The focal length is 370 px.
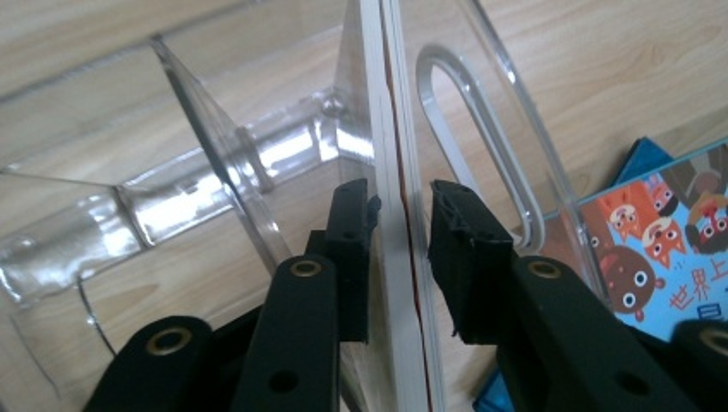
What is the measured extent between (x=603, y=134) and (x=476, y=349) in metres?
0.179

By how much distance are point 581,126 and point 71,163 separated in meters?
0.333

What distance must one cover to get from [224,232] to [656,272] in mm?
280

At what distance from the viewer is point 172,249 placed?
0.741ft

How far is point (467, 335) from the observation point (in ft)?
0.268

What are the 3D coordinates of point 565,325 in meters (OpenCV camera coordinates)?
(0.031, 0.019, 0.057)

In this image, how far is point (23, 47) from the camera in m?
0.215

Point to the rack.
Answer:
(215, 162)

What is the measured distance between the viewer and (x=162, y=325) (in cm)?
6.1

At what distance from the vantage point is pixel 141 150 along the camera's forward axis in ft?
0.732

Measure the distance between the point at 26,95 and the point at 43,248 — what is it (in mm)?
156

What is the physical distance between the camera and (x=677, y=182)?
244 mm

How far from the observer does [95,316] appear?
0.221 metres

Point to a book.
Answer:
[399, 213]

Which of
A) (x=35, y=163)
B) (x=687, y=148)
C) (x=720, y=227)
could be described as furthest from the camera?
(x=687, y=148)

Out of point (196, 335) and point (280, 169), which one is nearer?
point (196, 335)

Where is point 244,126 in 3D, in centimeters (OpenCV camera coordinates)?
(-7.4, -5.0, 23.2)

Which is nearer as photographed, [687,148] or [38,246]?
[38,246]

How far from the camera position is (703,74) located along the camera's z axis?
0.279 metres
